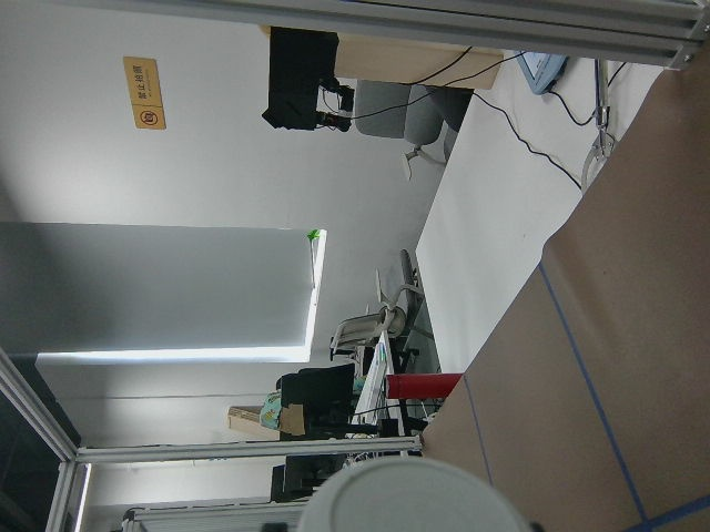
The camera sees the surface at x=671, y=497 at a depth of 567 millimeters.
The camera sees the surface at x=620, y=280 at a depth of 654 millimeters.
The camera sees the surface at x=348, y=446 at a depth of 1392 millimeters.
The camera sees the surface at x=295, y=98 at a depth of 1247 millimeters.
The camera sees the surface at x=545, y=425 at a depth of 823 millimeters.
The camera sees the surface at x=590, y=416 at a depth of 712 millimeters.
